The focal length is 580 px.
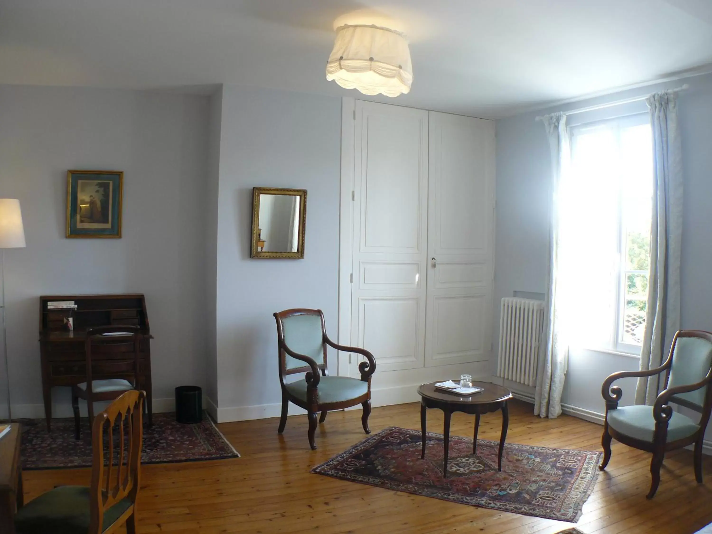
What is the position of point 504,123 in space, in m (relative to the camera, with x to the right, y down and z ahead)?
(1.49, -1.44, 5.86)

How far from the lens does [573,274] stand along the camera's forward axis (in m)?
5.12

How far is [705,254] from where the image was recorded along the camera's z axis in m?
4.21

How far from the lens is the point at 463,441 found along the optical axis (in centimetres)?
441

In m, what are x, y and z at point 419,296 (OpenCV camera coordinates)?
(0.61, 0.28, 5.59)

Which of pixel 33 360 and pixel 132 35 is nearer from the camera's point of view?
pixel 132 35

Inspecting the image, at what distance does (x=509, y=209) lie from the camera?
5.82 meters

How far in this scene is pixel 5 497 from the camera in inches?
73.9

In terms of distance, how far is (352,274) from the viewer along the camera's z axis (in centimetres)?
525

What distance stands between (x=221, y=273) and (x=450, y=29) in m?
2.59

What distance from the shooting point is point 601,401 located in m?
4.95

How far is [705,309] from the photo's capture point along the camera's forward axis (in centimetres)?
421

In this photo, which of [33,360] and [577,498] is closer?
[577,498]

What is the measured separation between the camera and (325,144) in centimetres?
512

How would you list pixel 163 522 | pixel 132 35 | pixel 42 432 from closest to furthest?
pixel 163 522 → pixel 132 35 → pixel 42 432

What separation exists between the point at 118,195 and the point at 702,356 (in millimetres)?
4602

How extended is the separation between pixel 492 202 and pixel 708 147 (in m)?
2.14

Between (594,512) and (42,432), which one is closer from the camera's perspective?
(594,512)

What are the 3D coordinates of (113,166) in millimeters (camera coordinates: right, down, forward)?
(-2079, -863, 5000)

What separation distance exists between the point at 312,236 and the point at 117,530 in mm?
2793

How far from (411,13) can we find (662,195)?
2.43 m

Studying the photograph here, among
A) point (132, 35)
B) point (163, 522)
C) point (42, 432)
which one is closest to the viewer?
point (163, 522)

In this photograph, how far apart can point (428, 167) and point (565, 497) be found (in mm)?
3217
